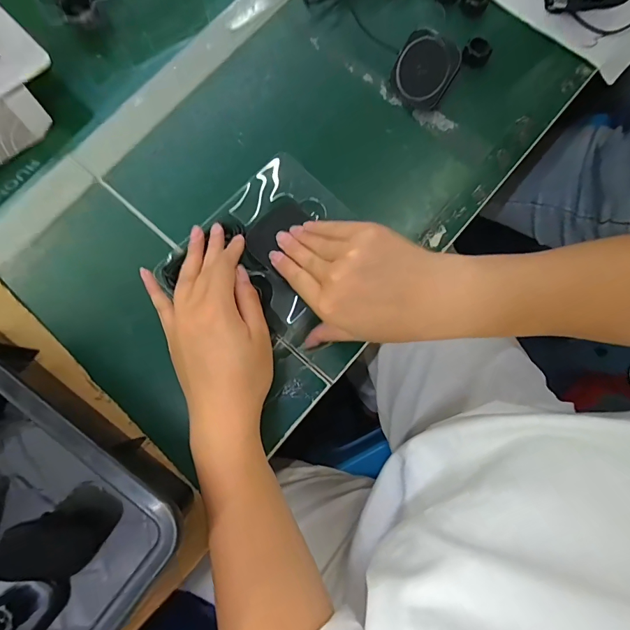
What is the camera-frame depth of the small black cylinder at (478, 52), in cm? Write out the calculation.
Edges: (477, 37), (477, 68)
True span across the line of sight ≈ 3.2 cm
Apparent span = 68 − 37 = 31 px
Focal length ≈ 400 px
Depth = focal length × true span / apparent span = 400 × 3.2 / 31 = 41.3 cm
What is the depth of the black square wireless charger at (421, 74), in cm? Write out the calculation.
Edges: (446, 38), (405, 106)
True span across the line of sight ≈ 7.7 cm
Apparent span = √((446 − 405)² + (106 − 38)²) = 79 px
Depth = focal length × true span / apparent span = 400 × 7.7 / 79 = 39.0 cm
